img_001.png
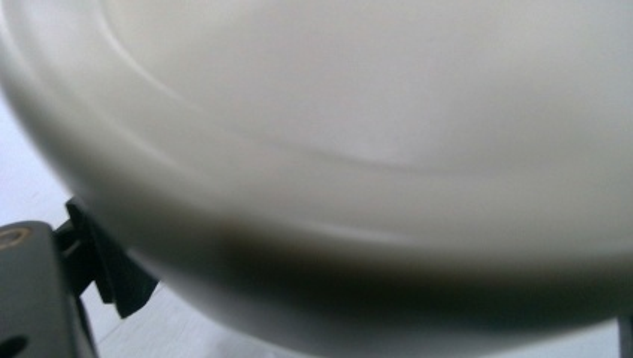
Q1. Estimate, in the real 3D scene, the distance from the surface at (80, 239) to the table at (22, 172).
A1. About 16.8 centimeters.

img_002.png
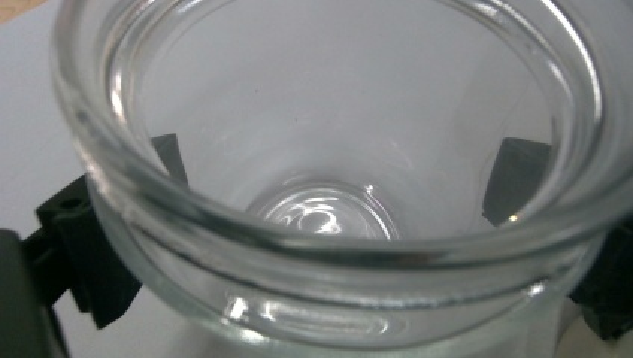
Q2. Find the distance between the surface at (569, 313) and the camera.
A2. About 11.0 centimeters.

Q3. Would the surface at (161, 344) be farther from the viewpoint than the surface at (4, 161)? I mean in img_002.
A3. Nope.

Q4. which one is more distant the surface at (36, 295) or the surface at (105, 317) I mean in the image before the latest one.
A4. The surface at (105, 317).

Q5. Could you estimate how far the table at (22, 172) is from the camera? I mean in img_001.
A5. About 18.8 centimeters.

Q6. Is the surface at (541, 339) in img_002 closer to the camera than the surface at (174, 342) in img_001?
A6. Yep.

